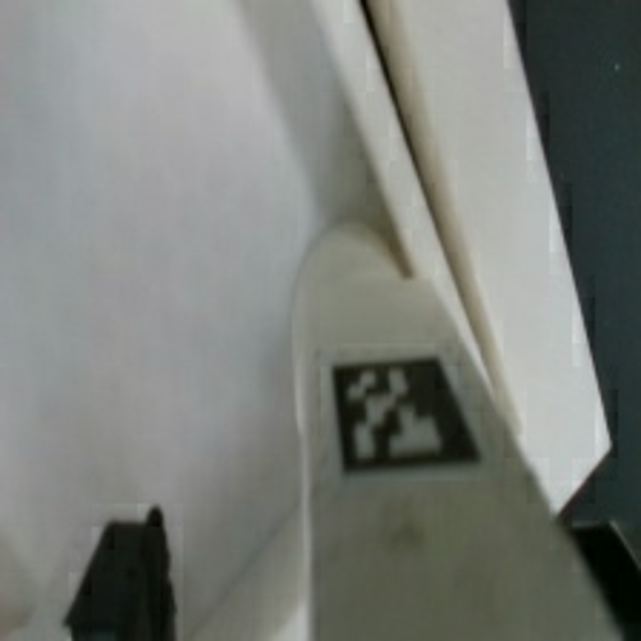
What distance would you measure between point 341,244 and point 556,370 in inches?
2.29

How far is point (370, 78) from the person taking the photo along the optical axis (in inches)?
4.02

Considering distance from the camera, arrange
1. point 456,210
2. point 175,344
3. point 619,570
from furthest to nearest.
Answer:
point 175,344 → point 456,210 → point 619,570

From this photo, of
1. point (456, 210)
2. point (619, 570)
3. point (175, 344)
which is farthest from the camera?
point (175, 344)

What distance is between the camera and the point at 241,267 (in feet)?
0.419

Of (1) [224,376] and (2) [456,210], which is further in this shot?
(1) [224,376]

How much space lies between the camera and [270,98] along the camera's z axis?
0.120 metres

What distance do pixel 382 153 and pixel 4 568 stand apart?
0.131 metres

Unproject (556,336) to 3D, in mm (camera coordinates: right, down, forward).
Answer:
(58, 3, 115)

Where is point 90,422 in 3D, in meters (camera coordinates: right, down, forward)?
(-0.068, 0.017, 0.131)

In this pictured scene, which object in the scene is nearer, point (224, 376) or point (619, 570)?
point (619, 570)

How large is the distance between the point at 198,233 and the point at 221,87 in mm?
23

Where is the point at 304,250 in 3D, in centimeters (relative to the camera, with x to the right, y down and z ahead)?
(-0.6, -1.0, 12.8)

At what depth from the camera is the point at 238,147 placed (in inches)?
4.77

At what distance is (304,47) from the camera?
118 mm

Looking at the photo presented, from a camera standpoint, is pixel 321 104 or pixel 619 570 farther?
pixel 321 104

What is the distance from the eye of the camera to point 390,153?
106mm

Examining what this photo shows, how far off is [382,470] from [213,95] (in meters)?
0.080

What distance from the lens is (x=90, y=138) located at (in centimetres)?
11.6

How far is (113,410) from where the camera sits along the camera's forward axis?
0.131 metres

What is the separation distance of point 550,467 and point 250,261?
0.088m

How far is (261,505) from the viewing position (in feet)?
0.470

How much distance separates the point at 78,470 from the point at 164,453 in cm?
2.4
